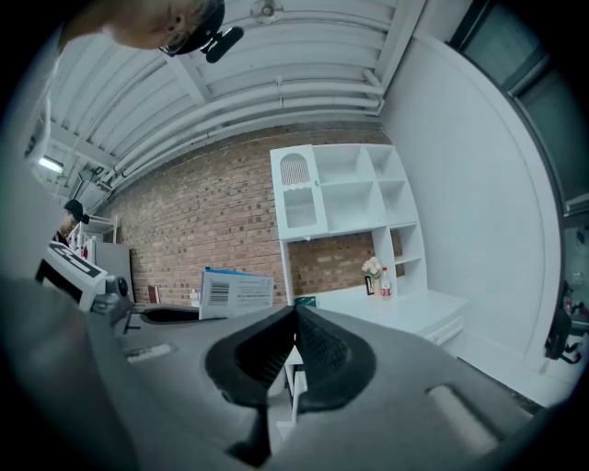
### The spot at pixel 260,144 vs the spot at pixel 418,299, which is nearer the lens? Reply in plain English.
The spot at pixel 418,299 is closest.

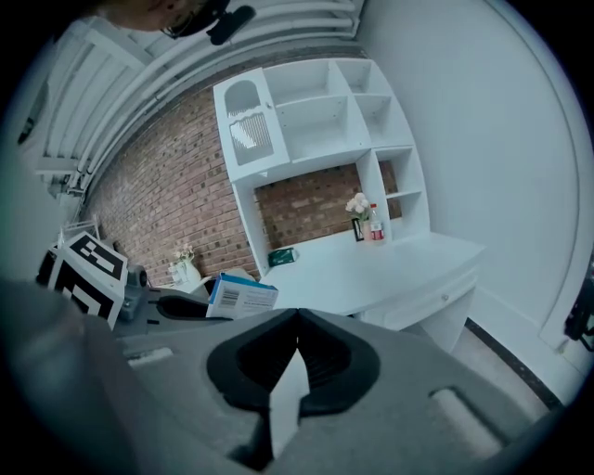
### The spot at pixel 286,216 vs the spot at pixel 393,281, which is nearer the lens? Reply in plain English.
The spot at pixel 393,281 is closest.

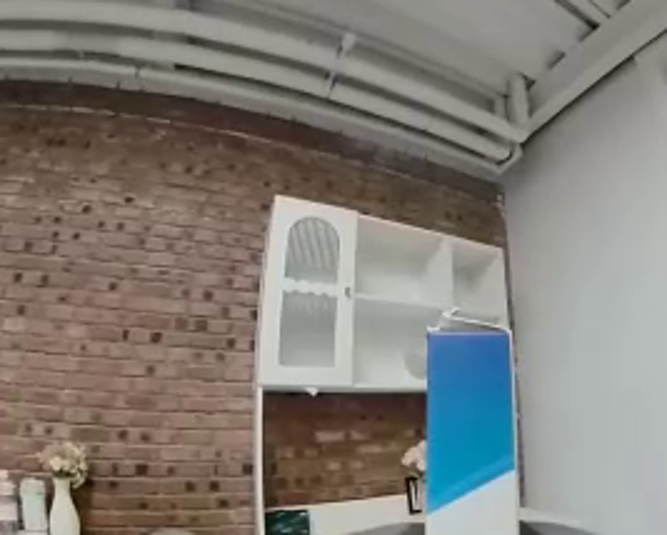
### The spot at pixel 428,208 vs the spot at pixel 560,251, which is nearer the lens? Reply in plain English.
The spot at pixel 560,251 is closest.

